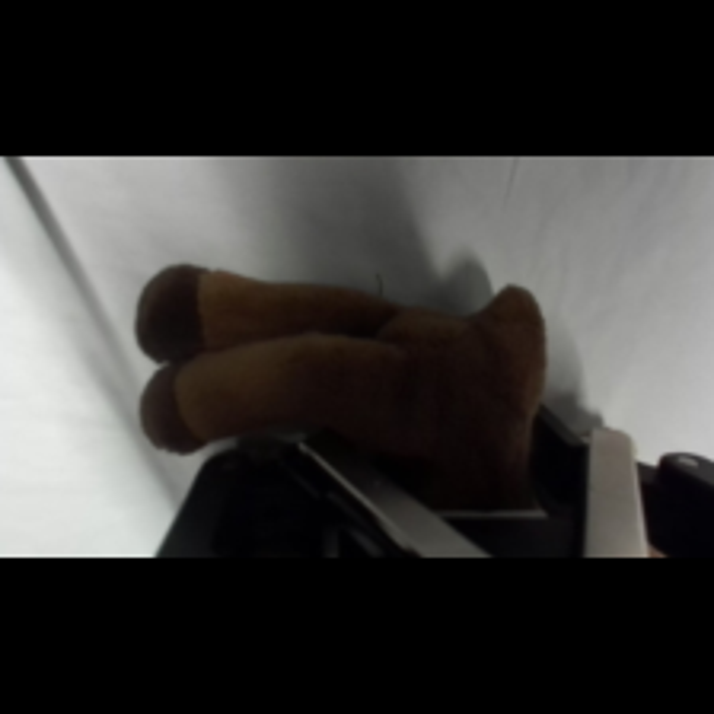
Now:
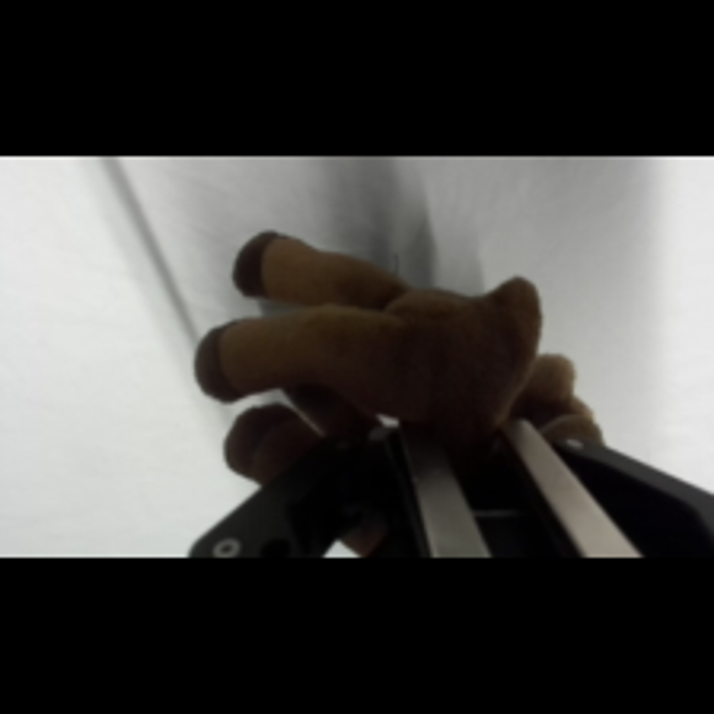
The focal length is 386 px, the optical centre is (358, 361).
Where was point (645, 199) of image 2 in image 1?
out of view
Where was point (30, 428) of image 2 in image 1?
out of view
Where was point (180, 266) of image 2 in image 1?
hidden
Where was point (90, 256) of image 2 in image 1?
[25, 404]
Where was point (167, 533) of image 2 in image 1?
out of view
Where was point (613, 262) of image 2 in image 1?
out of view
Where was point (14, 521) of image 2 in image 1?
out of view
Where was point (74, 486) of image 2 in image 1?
out of view
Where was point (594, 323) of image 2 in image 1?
out of view
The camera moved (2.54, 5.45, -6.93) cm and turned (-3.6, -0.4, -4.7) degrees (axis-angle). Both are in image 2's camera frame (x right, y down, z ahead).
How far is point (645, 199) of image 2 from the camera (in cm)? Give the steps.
Match in image 1: out of view, so can't triangulate
Depth ≈ 20.6 cm
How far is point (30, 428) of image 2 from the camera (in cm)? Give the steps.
Match in image 1: out of view, so can't triangulate
Depth ≈ 24.7 cm
